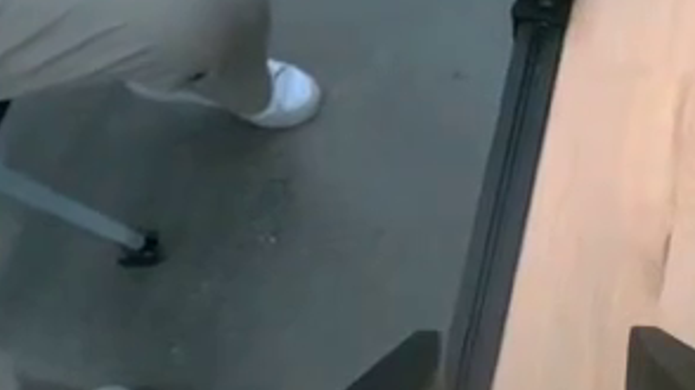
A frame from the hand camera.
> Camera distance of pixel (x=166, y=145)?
Somewhere near 1301 mm.
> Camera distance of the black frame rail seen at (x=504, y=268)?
Somewhere near 299 mm.
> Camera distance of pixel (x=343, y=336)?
Somewhere near 1133 mm.
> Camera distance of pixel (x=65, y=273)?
Somewhere near 1268 mm.
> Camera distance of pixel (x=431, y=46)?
Somewhere near 1248 mm.
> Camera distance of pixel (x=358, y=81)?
Somewhere near 1259 mm.
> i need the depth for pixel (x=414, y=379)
That's 84 mm.
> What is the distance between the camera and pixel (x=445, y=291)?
Somewhere near 1117 mm.
